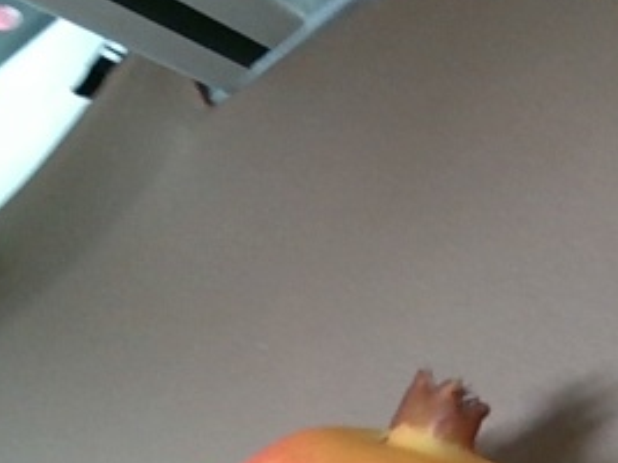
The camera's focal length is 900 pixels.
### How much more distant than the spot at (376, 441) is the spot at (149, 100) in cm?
Roughly 18.0 cm

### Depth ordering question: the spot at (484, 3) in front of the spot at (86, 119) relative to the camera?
Yes

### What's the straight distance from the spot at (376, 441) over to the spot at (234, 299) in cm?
Roughly 13.4 cm

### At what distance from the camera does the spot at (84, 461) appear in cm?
Roughly 31.9 cm

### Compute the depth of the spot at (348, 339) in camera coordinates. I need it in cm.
Roughly 24.7 cm

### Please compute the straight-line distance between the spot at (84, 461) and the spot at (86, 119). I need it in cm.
Roughly 13.1 cm

